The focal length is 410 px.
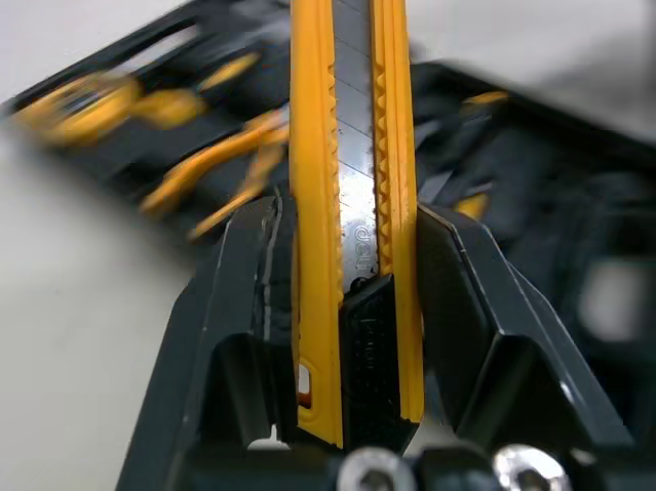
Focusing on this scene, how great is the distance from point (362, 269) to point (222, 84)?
169mm

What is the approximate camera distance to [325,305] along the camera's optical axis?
3.30 inches

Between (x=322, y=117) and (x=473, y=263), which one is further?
(x=322, y=117)

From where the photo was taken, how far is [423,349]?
0.088 m

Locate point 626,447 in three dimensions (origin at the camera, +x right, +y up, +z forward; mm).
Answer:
(41, -27, 54)

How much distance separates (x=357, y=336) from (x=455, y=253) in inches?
1.12

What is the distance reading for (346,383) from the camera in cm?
8.5

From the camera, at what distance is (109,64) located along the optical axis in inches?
9.40

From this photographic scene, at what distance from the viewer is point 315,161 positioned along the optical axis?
89 millimetres

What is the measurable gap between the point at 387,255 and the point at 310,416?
0.038 metres

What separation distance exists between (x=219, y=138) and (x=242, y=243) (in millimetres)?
155

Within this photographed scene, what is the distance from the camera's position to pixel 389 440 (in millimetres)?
87

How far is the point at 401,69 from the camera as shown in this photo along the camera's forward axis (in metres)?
0.100

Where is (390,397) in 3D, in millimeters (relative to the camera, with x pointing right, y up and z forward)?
(13, -32, 84)

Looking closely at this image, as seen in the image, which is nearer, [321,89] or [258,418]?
[258,418]

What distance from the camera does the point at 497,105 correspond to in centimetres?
24.2

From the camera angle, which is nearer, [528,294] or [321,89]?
[528,294]
